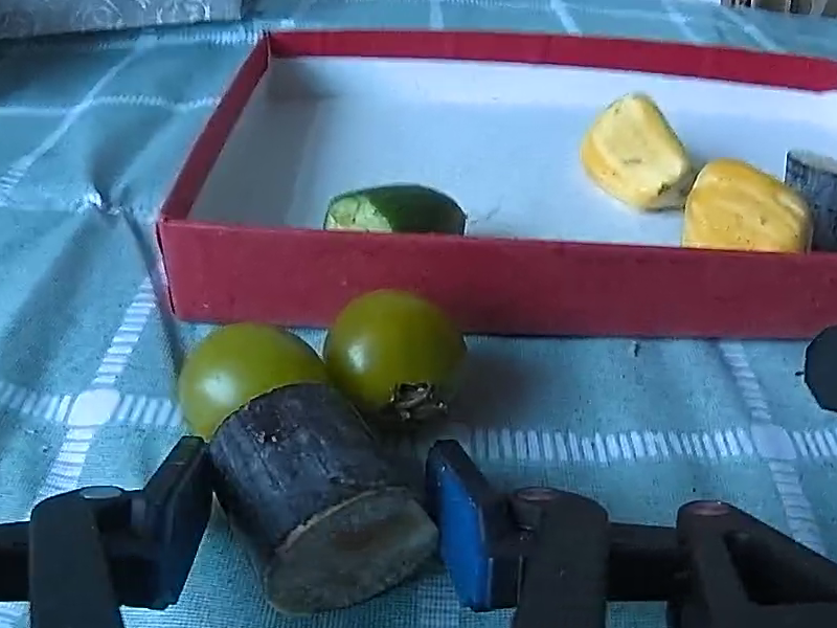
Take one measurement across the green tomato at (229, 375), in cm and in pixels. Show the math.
Actual span ≈ 3.1 cm
Opposite edges: (178, 400), (302, 340)
Span in pixels = sqrt((302 - 178)^2 + (400 - 340)^2) = 138 px
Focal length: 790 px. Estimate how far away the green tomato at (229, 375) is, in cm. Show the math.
Distance from the camera = focal length * actual span / span in pixels = 790 * 3.1 / 138 = 17.7 cm
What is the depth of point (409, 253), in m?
0.201
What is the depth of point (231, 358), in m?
0.168
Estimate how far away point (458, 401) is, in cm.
19.6
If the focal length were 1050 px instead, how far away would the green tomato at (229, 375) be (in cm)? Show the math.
Distance from the camera = focal length * actual span / span in pixels = 1050 * 3.1 / 138 = 23.6 cm
